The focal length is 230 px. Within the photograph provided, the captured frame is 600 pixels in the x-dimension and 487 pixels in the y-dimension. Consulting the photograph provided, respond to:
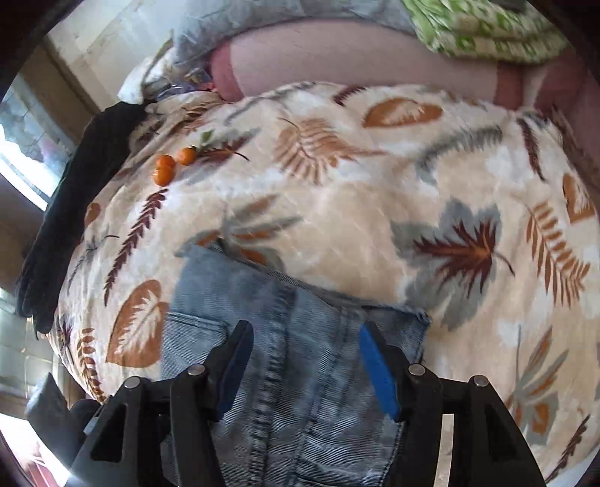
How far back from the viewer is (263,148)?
31.8 cm

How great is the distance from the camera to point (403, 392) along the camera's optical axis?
64mm

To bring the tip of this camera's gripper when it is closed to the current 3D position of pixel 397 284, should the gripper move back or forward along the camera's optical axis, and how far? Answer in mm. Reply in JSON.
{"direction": "forward", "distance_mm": 67}

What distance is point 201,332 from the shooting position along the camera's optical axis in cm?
16.5

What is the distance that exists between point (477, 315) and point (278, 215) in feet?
0.771

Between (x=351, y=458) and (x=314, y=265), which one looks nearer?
(x=351, y=458)

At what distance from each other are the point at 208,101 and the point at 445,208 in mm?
604

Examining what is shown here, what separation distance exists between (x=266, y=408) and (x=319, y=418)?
1.43 inches

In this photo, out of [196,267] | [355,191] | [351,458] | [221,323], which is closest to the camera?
[351,458]

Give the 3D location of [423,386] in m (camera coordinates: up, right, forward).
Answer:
(-0.042, 0.041, 0.063)

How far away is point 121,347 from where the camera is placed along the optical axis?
22.4 centimetres

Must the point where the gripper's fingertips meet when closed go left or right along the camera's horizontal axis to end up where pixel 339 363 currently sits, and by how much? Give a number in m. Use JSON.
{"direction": "right", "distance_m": 0.021}

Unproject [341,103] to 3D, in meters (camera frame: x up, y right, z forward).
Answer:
(0.285, 0.067, 0.333)

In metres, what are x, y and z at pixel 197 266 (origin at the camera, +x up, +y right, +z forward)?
(-0.003, -0.098, 0.196)

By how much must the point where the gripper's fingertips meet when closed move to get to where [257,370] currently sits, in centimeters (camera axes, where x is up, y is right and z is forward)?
(-3.6, -3.3, 1.4)

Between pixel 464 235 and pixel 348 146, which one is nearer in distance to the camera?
pixel 464 235

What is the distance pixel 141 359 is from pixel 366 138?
0.411m

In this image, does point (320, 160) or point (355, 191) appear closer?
point (355, 191)

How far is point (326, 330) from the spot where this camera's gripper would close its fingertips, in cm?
2.0

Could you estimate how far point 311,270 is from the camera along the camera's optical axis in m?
0.223

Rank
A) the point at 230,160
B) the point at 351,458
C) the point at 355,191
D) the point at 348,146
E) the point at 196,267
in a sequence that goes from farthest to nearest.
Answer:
the point at 230,160 → the point at 348,146 → the point at 355,191 → the point at 196,267 → the point at 351,458

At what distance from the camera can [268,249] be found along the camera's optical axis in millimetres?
242

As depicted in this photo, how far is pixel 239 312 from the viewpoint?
16.4 cm

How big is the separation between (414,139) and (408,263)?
0.195 meters

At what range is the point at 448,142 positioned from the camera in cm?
24.7

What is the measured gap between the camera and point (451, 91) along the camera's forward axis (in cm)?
31.8

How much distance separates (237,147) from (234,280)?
0.263 m
